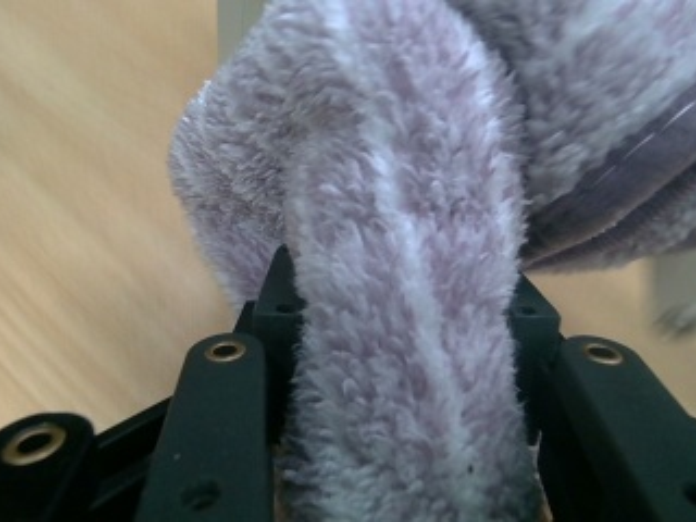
What's the distance from my viewpoint to the fluffy lilac striped cloth at (409,218)? Answer in m. Reply in plain English. It may not be in the frame, in which case answer 'skip'. Roughly 0.071 m.
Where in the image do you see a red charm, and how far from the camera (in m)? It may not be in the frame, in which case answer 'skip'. skip
